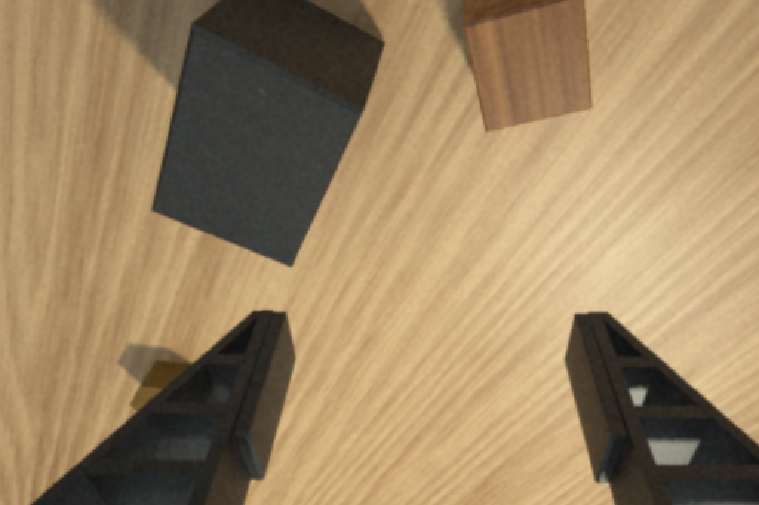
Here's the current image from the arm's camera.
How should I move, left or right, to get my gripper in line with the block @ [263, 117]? left
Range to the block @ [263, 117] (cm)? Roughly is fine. around 13 centimeters
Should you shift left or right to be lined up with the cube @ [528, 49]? right
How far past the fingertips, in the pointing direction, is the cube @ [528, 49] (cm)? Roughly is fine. around 7 centimeters
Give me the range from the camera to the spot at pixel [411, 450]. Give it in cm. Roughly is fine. around 32 centimeters
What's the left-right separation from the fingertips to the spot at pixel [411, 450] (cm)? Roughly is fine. left: 1 centimeter
